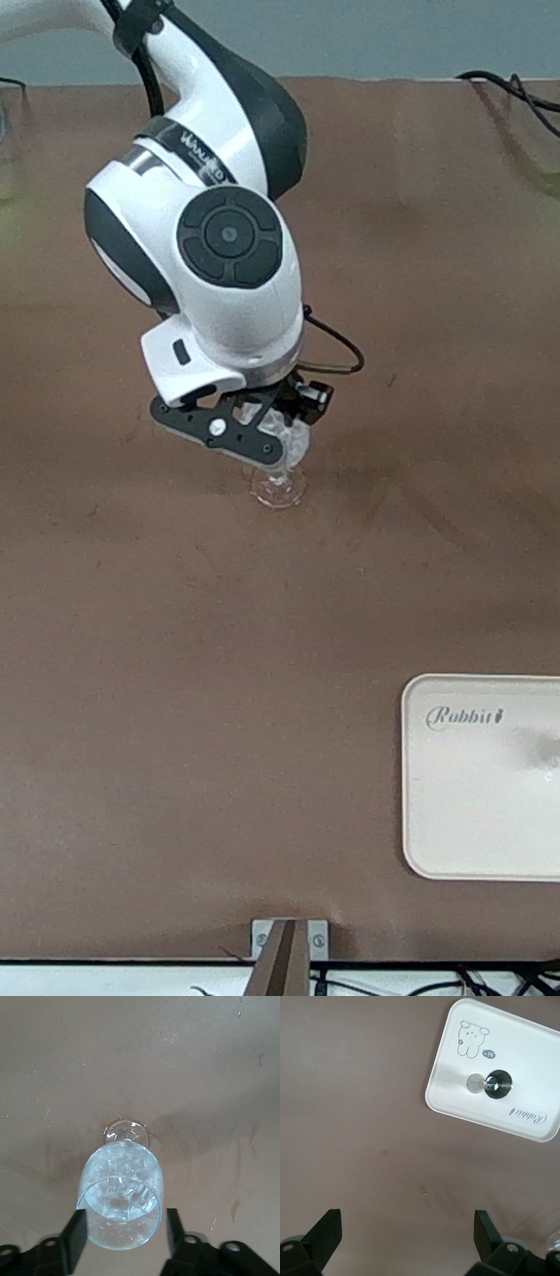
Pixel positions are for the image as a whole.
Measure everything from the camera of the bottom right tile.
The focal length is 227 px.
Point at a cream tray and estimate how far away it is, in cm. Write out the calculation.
Location: (537, 1061)
Edges: (488, 1126), (524, 1018)
Apparent size = √((524 − 488)² + (1126 − 1018)²) = 114 px
Physical size ≈ 22.6 cm
Distance = focal length × physical size / apparent size = 227 × 22.6 / 114 = 45.0 cm
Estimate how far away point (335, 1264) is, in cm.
56.1
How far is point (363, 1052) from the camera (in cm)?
44.3
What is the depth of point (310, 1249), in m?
0.11
